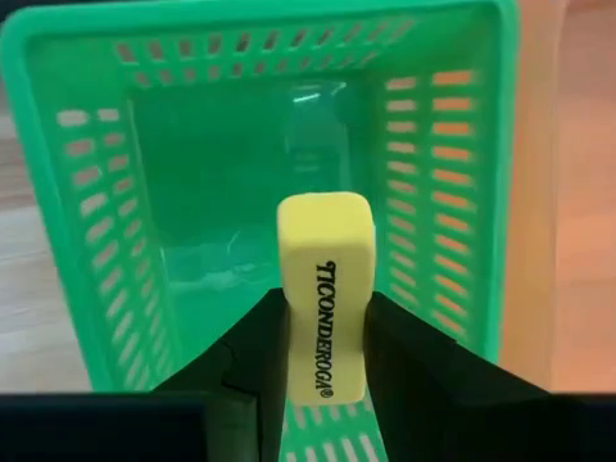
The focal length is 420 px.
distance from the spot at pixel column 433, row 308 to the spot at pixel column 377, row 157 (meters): 0.06
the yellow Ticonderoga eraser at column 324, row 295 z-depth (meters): 0.09
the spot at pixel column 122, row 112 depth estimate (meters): 0.13
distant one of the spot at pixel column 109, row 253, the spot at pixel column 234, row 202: spot at pixel column 234, row 202
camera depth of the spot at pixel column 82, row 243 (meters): 0.09
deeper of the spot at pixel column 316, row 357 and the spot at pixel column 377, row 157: spot at pixel column 377, row 157
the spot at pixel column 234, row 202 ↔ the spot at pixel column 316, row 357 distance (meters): 0.07
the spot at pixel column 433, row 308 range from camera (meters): 0.15
